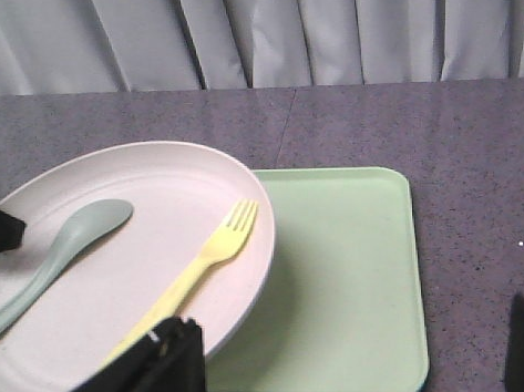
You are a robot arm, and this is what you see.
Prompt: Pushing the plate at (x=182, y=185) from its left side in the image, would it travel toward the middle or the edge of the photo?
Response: the middle

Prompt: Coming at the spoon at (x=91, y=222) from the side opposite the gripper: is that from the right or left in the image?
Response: left

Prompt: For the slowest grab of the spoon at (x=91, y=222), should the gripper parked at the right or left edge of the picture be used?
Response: right

